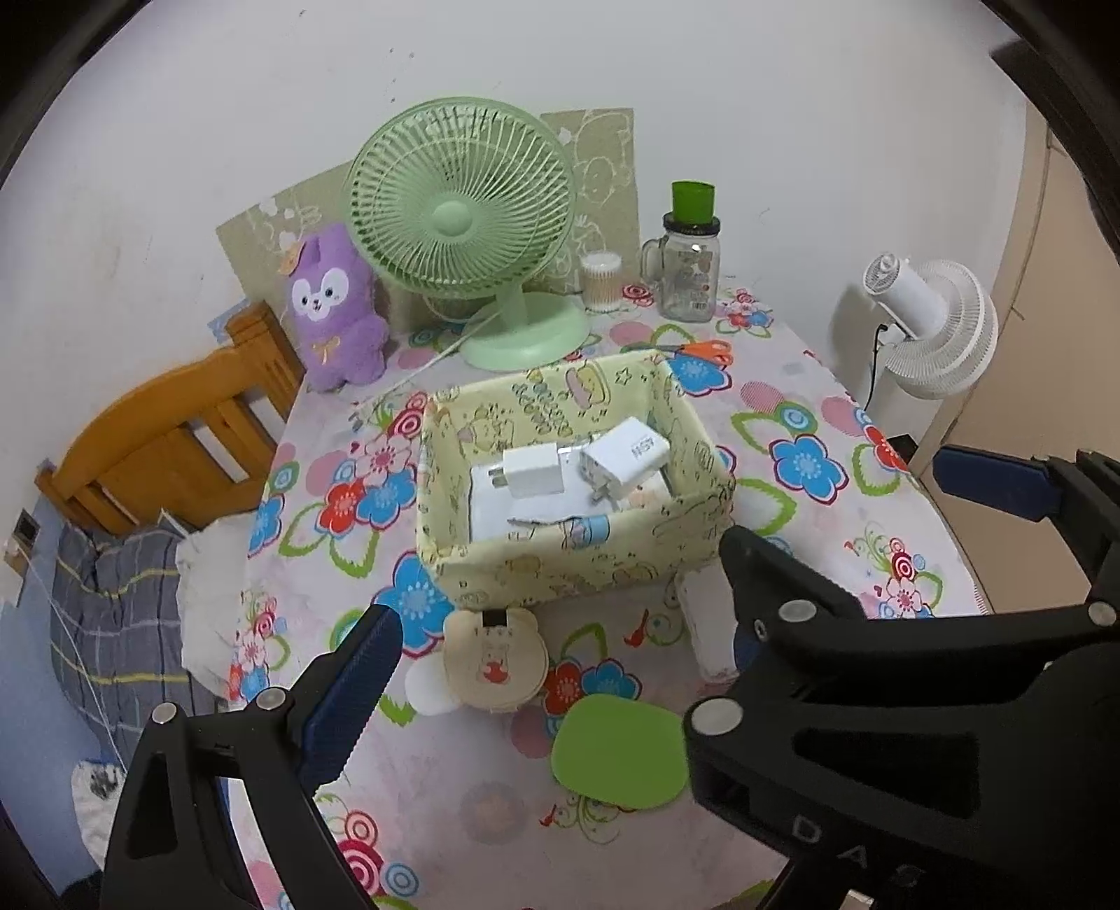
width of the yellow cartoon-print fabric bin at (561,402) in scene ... 7.8 inches.
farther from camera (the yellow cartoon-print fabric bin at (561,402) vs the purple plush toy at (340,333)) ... The purple plush toy.
